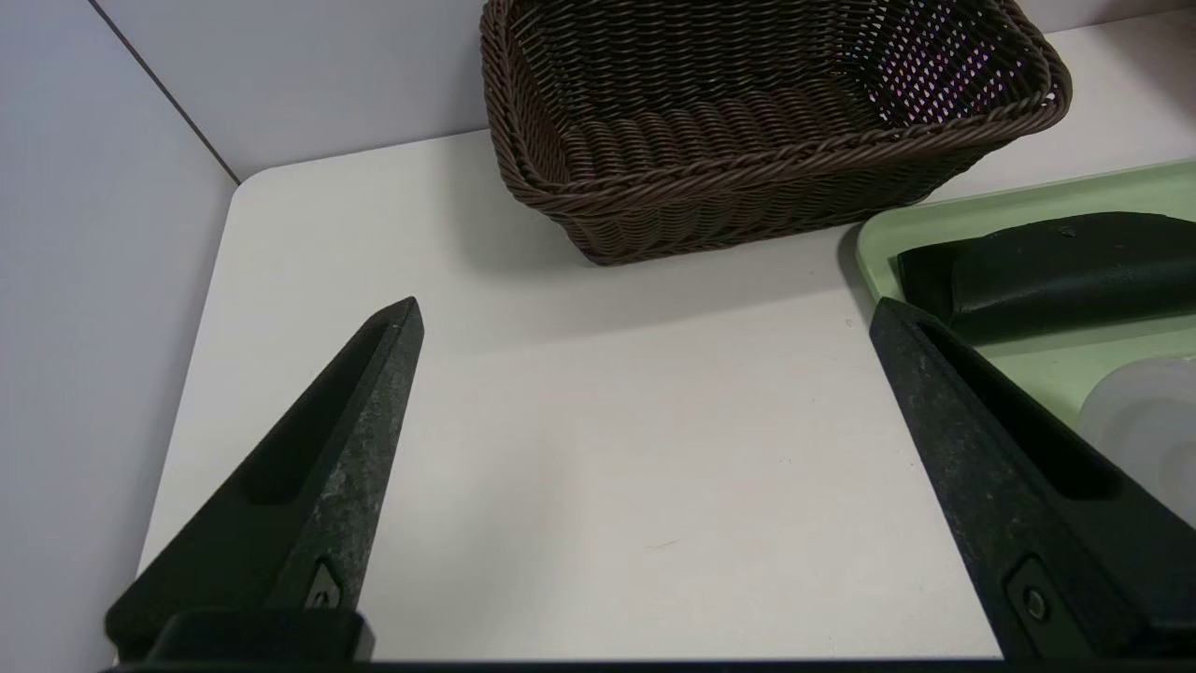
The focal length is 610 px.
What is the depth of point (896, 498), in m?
0.299
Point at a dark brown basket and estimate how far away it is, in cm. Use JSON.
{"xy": [712, 122], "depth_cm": 44.1}
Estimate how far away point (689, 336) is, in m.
0.360
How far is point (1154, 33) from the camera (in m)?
0.467
